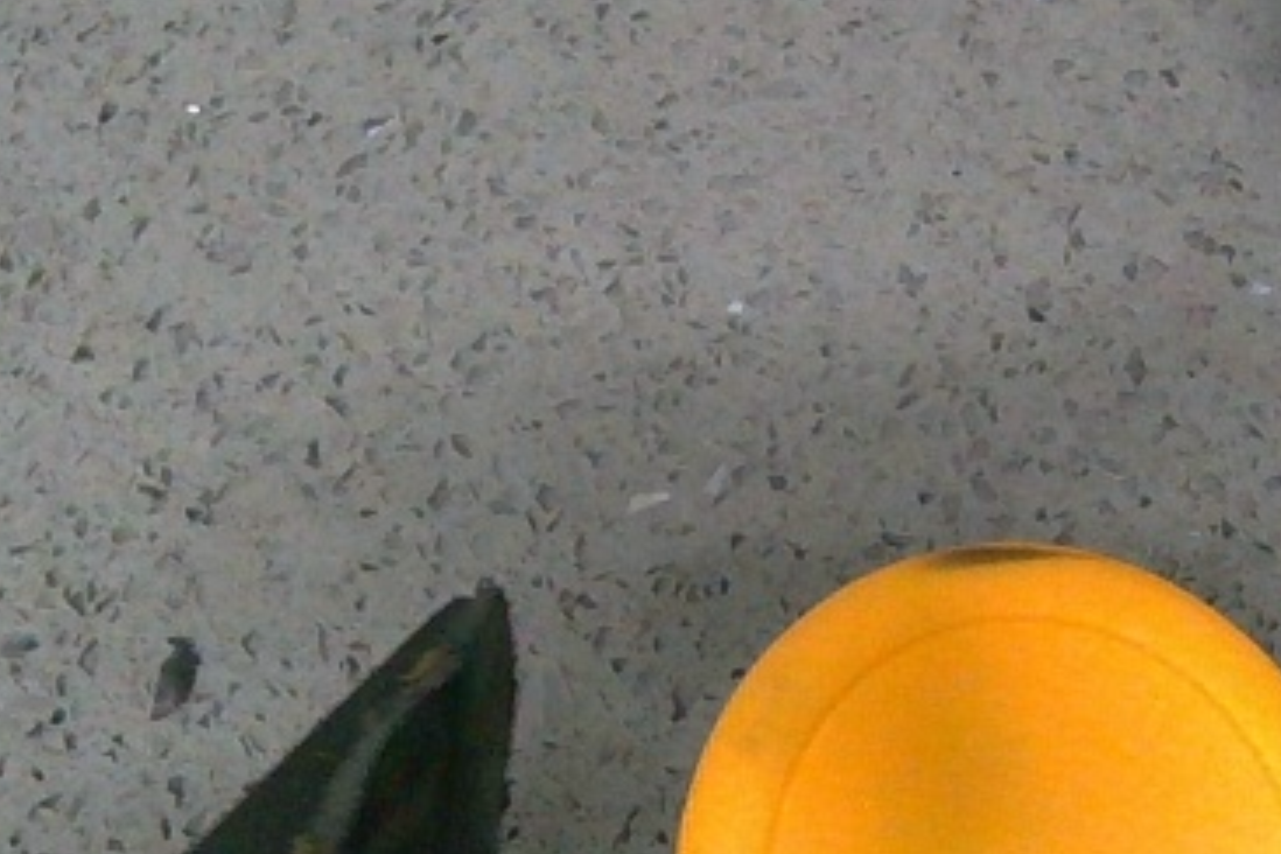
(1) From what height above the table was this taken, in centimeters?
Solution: 15.7 centimetres
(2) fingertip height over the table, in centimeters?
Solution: 5.6 centimetres
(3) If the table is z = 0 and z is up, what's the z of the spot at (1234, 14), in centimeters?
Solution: 0.0 centimetres
